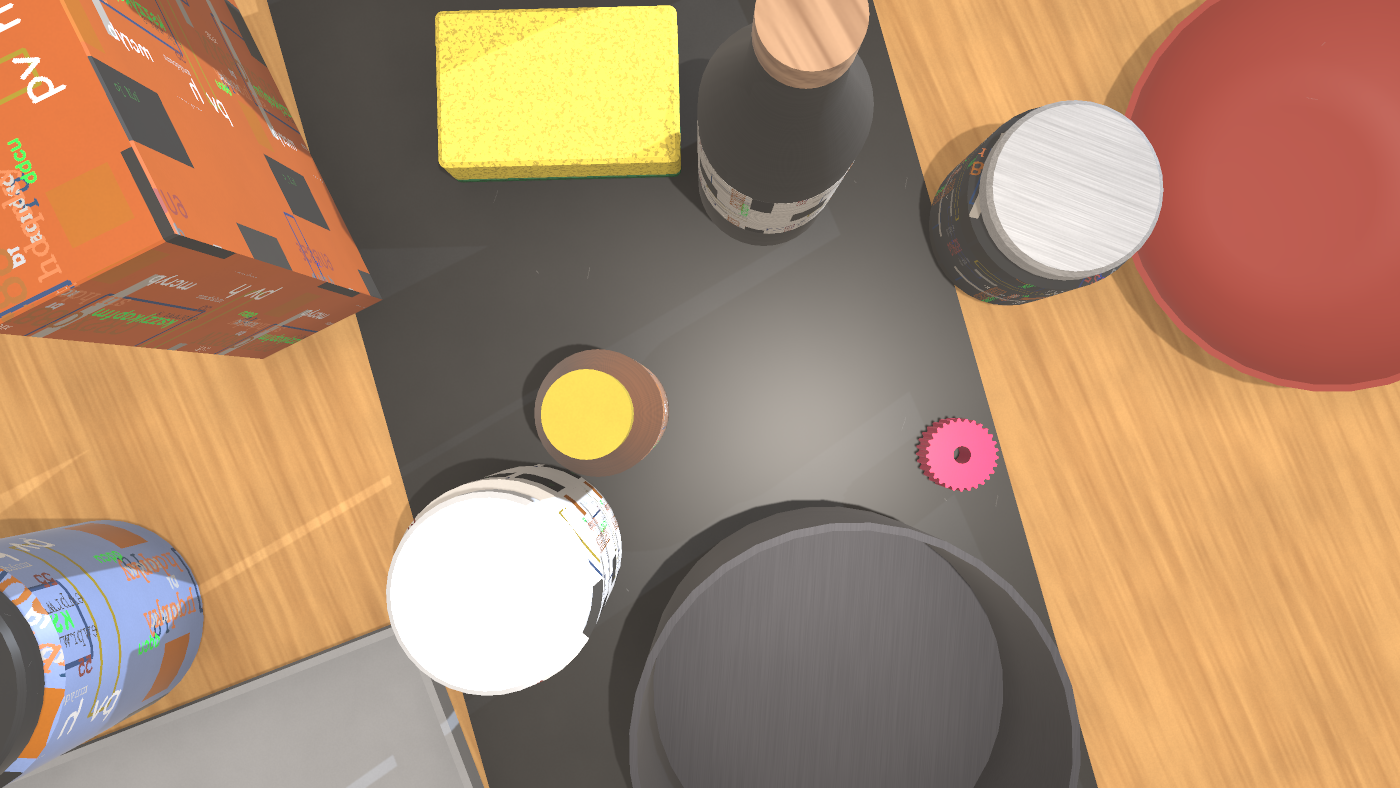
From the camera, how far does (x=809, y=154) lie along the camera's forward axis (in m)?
0.378

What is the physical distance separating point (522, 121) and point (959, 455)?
244mm

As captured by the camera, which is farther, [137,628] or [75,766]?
[75,766]

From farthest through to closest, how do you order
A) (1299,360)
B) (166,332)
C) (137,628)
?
(1299,360), (137,628), (166,332)

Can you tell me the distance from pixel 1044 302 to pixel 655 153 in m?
0.192

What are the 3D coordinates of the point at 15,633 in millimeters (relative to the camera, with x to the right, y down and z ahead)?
(-234, 82, 401)

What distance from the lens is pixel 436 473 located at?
0.536m

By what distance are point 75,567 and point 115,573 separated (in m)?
0.022

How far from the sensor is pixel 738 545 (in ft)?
1.555

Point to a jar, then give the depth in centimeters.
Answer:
[1047, 204], 43.5 centimeters

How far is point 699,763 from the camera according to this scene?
0.531 metres

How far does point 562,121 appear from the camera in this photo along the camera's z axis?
0.501 m

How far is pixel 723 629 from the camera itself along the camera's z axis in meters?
0.532

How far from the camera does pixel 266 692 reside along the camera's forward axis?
53.3 cm

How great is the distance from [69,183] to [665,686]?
32.3cm

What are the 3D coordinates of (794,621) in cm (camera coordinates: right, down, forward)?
(4.3, 10.3, 53.2)

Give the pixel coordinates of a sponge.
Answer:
[558,93]

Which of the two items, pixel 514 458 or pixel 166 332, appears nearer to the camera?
pixel 166 332

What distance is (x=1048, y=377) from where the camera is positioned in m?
0.539
